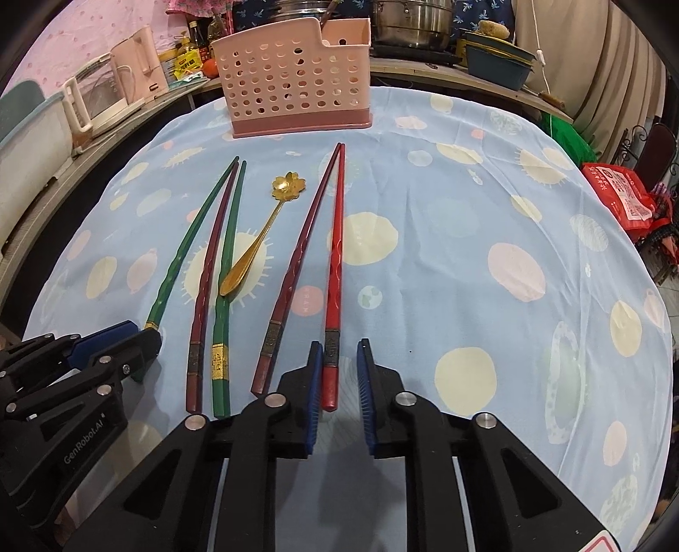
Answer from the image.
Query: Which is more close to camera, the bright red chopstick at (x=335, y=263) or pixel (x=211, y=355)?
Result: pixel (x=211, y=355)
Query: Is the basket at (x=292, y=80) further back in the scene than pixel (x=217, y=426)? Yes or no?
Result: yes
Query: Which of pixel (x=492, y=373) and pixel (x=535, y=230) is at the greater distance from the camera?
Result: pixel (x=535, y=230)
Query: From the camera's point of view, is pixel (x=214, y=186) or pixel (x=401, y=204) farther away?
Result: pixel (x=214, y=186)
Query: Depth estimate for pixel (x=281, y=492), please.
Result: 0.089 metres
